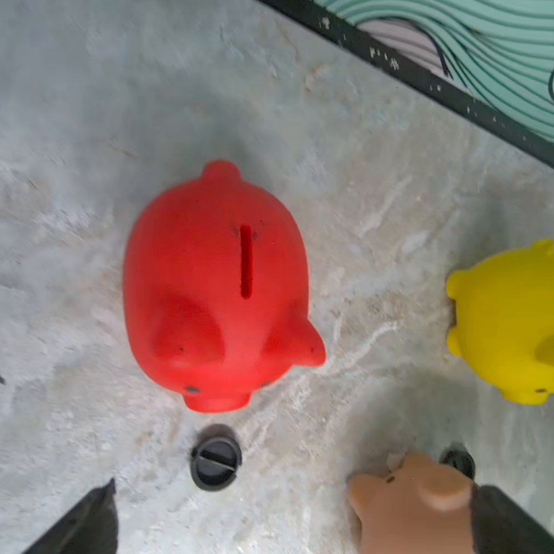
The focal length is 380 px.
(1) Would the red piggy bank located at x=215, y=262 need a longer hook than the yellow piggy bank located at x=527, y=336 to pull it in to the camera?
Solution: No.
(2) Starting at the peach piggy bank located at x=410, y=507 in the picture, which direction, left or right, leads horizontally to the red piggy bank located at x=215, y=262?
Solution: Left.
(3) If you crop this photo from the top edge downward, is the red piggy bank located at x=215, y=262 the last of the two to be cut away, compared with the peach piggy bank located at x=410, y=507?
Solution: No.
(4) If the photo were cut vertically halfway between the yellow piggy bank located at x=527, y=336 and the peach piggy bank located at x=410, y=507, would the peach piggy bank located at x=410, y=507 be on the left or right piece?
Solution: Left.
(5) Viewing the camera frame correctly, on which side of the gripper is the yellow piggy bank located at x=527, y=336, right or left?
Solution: Right.
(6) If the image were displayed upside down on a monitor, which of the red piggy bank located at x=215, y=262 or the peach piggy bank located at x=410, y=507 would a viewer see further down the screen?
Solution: The red piggy bank.
